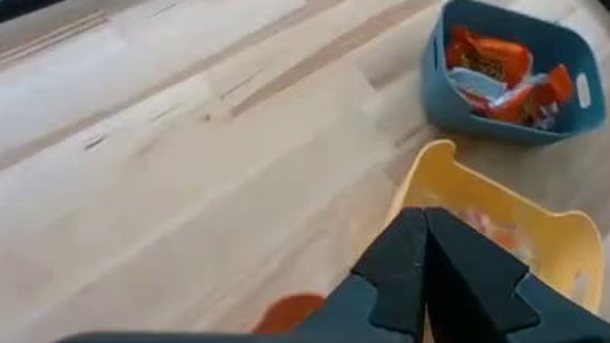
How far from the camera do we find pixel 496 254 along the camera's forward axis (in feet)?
0.256

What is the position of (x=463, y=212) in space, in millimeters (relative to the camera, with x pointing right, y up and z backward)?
(124, -32, -385)

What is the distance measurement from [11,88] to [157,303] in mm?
169

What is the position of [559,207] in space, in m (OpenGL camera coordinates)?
(0.222, -0.032, -0.418)

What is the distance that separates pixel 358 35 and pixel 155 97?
0.177 metres

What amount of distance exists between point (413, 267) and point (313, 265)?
0.283m

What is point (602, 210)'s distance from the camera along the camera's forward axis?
0.427 m

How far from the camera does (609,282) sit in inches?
15.73

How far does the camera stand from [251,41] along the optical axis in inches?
16.11

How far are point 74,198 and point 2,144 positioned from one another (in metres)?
0.055

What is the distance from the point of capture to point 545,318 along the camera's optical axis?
5.8 centimetres

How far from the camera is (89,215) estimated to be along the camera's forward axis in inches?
13.23

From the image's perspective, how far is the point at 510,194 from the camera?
0.365 m

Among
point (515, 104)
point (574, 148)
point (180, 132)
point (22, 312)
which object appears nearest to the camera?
point (22, 312)

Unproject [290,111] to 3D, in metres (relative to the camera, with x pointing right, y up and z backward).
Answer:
(-0.010, 0.046, -0.393)

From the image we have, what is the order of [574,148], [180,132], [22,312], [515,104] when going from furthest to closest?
1. [574,148]
2. [515,104]
3. [180,132]
4. [22,312]

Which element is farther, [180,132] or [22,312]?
[180,132]

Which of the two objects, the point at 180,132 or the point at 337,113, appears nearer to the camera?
the point at 180,132

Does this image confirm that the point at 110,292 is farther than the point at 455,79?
No

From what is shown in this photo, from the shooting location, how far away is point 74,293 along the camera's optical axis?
318 millimetres

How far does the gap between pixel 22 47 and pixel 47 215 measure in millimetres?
120

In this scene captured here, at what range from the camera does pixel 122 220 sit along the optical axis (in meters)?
0.339

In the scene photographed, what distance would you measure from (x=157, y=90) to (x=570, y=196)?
0.352 m
